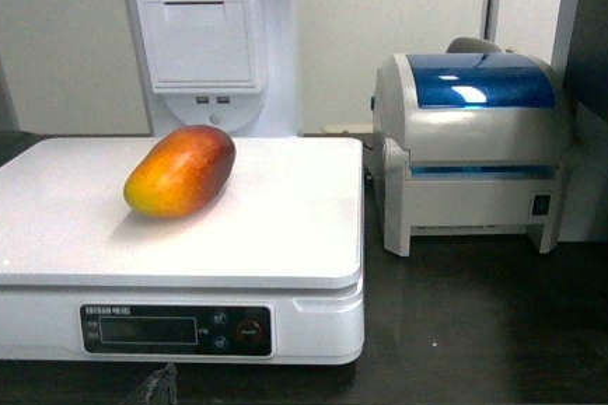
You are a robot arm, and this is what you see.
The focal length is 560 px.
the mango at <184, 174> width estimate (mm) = 57
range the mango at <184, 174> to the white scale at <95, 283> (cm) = 10
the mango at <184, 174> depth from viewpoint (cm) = 42
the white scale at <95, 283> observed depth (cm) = 37
